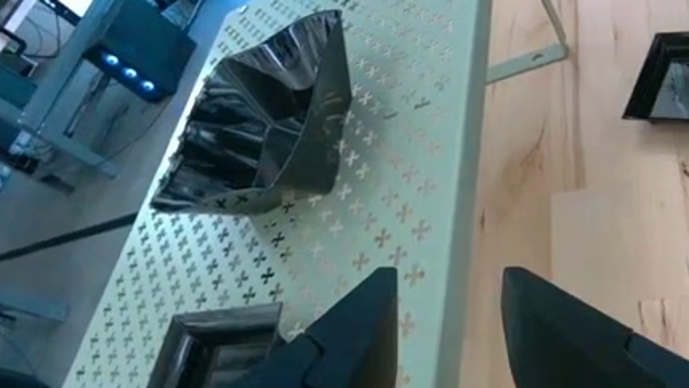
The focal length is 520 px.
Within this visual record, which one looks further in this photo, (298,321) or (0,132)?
(0,132)

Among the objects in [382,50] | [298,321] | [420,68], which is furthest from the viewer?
[382,50]

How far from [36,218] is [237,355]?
4.17 meters

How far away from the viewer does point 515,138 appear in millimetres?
339

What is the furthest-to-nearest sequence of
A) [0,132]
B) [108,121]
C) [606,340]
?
[108,121] > [0,132] > [606,340]

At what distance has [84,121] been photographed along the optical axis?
12.010 ft

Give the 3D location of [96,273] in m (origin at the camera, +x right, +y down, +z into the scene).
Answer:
(-1.220, 0.397, 2.725)

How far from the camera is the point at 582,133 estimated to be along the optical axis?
0.30m

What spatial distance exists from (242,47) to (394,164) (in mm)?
191

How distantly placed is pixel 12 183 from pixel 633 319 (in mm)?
5319

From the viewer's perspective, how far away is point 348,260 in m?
0.18

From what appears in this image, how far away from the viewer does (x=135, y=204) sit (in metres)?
2.85

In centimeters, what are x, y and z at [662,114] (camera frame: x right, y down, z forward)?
(17.6, -4.4, 26.8)

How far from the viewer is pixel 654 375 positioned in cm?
5.8

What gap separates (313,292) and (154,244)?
0.13 meters

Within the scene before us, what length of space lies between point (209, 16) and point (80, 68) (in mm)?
857

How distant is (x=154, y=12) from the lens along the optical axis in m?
3.37

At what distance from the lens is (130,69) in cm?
325.3

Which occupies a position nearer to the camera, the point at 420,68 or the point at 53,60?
the point at 420,68

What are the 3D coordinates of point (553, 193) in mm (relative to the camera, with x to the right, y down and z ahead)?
(125, -1, 298)

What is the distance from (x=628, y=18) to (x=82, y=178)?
3770mm

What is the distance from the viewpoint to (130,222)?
2791 mm
